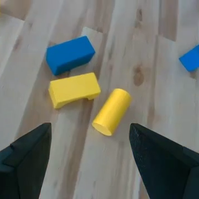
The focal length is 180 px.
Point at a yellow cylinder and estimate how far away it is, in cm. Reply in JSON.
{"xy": [111, 112], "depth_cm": 23.0}
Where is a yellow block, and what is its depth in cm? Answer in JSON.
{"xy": [74, 89], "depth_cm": 22.3}
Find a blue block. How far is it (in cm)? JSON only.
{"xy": [69, 54], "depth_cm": 23.5}
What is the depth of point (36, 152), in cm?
7.4
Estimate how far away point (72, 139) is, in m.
0.234
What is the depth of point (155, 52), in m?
0.311
